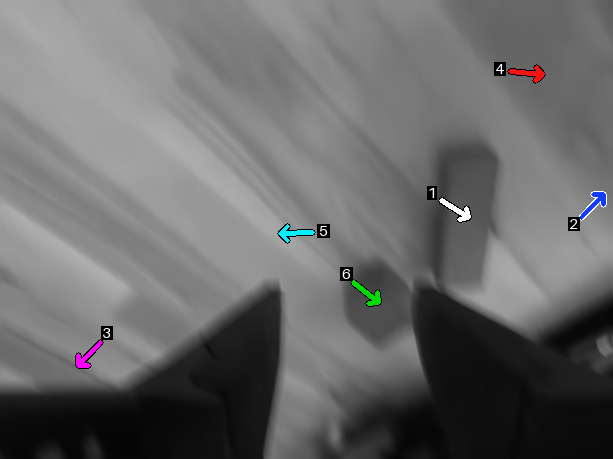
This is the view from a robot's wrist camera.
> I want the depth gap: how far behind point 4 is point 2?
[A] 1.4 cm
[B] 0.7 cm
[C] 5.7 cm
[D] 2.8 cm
D
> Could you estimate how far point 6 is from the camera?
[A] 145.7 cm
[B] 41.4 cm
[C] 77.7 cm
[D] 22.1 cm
D
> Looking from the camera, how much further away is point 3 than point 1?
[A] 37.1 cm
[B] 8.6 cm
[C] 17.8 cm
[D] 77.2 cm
B
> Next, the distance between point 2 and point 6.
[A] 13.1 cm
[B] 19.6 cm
A
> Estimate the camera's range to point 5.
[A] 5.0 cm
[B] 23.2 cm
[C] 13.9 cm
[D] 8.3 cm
B
